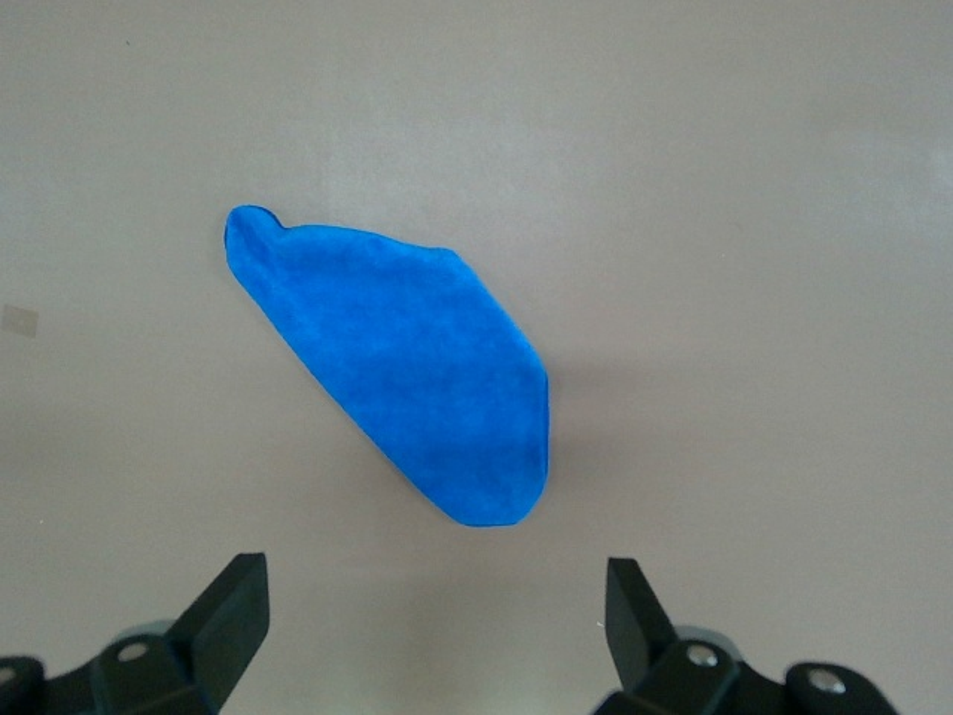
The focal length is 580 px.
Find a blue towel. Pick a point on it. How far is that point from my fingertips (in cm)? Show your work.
Where the fingertips would meet: at (442, 569), depth: about 16.4 cm
Blue towel: at (392, 321), depth: about 52.6 cm
Forward = object depth - fingertip depth = 52.6 - 16.4 = 36.2 cm
Right of the fingertips: about -6.9 cm
Down from the fingertips: about -9.5 cm
Total distance = sqrt(forward^2 + right^2 + down^2) = sqrt(36.2^2 + (-6.9)^2 + (-9.5)^2) = 38.1 cm
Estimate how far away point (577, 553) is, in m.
0.575
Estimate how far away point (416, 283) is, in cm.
52.0
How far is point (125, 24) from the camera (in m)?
0.479
